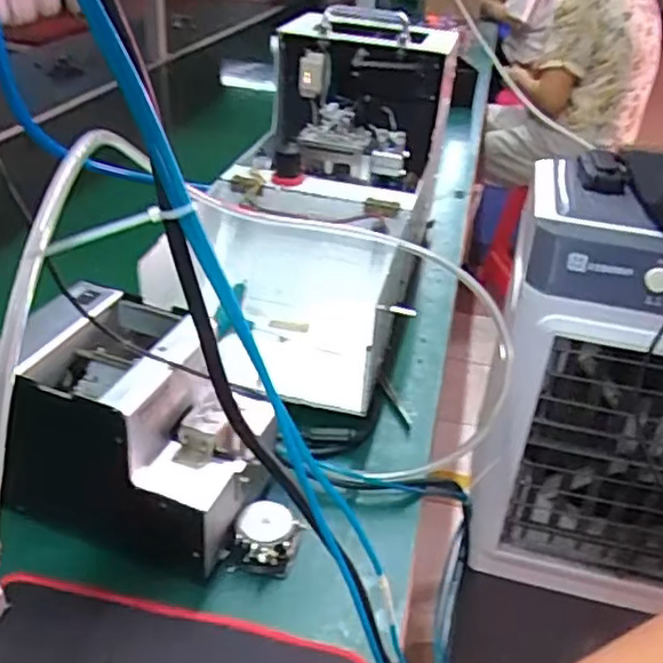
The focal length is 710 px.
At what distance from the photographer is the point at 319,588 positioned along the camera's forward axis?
519mm

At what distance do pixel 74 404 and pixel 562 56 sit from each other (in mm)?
1607

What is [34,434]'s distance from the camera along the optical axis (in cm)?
47.4

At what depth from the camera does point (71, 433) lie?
0.470 meters

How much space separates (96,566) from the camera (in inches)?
20.70

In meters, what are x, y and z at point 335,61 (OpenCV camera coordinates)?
(0.005, -0.325, 0.855)

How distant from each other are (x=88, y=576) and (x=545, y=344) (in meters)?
0.524

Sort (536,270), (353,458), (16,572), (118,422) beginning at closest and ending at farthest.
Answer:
(118,422), (16,572), (353,458), (536,270)

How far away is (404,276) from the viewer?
2.693ft

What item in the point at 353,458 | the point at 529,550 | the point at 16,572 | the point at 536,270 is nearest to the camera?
the point at 16,572

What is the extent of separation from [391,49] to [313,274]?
295 millimetres

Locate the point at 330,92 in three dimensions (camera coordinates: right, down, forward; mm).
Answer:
(-1, -298, 885)

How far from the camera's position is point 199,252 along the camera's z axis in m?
0.292

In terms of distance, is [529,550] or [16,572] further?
[529,550]

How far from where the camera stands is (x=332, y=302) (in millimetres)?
753

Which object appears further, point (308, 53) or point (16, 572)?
point (308, 53)

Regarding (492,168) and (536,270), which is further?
(492,168)

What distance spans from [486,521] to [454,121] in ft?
2.790

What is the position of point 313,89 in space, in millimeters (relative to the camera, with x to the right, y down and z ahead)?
(-22, -300, 884)

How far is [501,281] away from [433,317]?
62.15 inches

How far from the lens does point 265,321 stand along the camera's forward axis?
0.764m

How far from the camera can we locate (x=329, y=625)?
0.497 m

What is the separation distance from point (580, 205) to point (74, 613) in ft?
2.206
